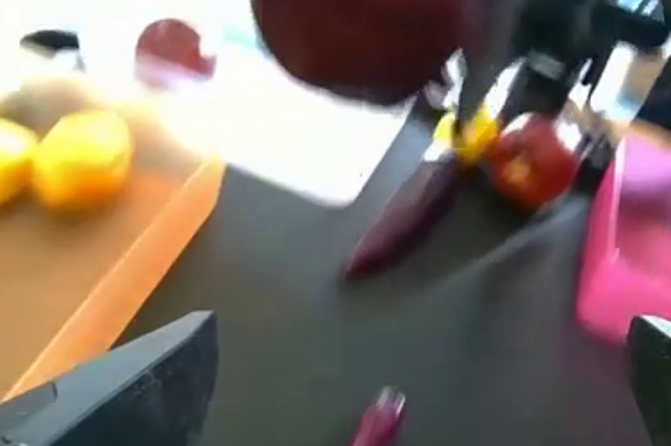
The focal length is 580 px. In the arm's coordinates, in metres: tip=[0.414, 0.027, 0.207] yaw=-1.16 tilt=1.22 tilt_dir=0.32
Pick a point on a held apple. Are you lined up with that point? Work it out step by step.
Held apple: pixel (363, 0)
Where the gripper would land if it went straight down: below the picture
Gap right in the picture ~ -0.019 m
Gap up in the picture ~ 0.097 m
Picture right, in the arm's axes = (cos(yaw), sin(yaw)) = (cos(-1.16), sin(-1.16)) = (0.399, -0.917)
Picture up, in the arm's axes = (-sin(yaw), cos(yaw)) = (0.917, 0.399)
Move = gap right * picture right + gap up * picture up = -0.019 * (0.399, -0.917) + 0.097 * (0.917, 0.399) = (0.081, 0.056) m
New position = tip + move = (0.414, 0.027) + (0.081, 0.056) = (0.495, 0.083) m
Distance to move = sqrt(0.081**2 + 0.056**2) = 0.098 m
Lined up (within 0.02 m)? 0.098 >= 0.02, so no
